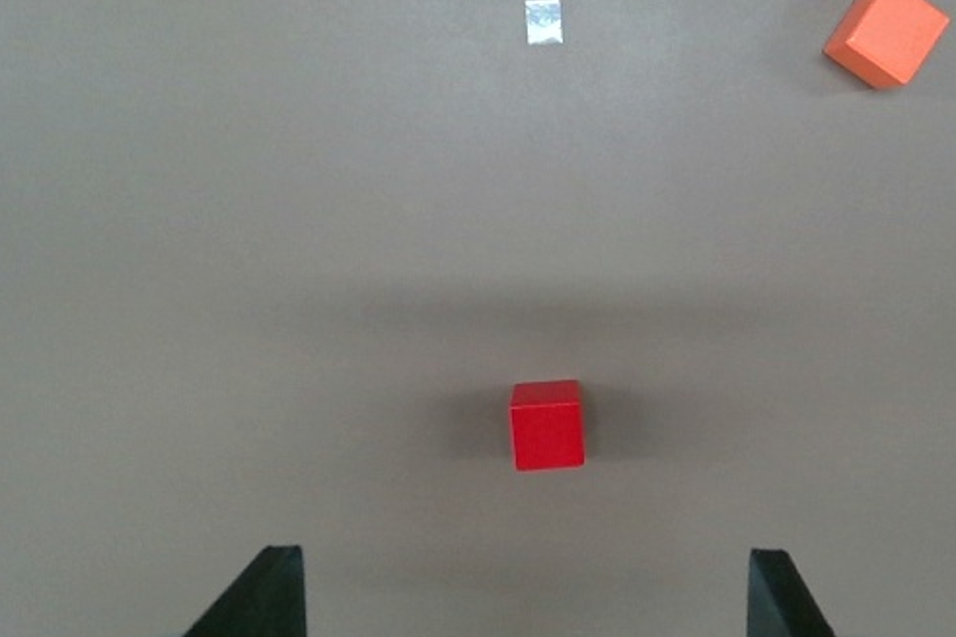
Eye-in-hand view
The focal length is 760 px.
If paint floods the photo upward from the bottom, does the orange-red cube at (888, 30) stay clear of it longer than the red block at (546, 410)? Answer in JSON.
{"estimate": "yes"}
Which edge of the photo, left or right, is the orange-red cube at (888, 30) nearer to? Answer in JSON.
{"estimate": "right"}
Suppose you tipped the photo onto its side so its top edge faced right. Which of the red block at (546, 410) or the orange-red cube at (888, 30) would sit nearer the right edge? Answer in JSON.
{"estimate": "the orange-red cube"}
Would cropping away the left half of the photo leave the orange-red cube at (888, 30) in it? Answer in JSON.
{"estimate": "yes"}
